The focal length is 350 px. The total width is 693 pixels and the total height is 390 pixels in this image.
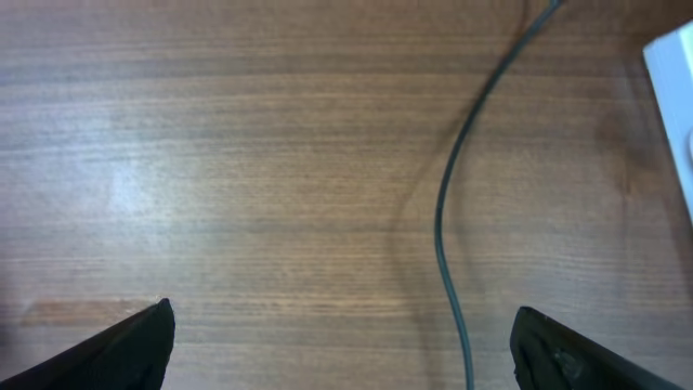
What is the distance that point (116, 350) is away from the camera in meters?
0.071

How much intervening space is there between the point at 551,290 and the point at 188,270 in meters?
0.226

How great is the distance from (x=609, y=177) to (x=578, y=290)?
0.243 feet

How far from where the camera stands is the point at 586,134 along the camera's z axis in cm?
22.2

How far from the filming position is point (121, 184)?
0.223m

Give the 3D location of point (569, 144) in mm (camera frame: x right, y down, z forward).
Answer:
(143, -31, 222)

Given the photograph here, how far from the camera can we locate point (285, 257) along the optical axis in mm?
219

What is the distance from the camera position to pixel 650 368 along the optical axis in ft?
0.698

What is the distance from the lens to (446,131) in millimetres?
223

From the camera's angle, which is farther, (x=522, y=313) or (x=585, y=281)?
(x=585, y=281)

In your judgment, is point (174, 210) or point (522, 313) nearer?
point (522, 313)

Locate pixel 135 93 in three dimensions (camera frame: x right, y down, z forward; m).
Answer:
(-0.135, -0.065, 0.227)

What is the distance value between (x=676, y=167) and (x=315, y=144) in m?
0.227

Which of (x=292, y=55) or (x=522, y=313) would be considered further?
(x=292, y=55)

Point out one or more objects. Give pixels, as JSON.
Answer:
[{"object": "cable", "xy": [439, 218]}]

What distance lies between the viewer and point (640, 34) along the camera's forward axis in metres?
0.226

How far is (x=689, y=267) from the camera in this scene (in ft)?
0.708

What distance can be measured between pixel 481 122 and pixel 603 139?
7.9 centimetres
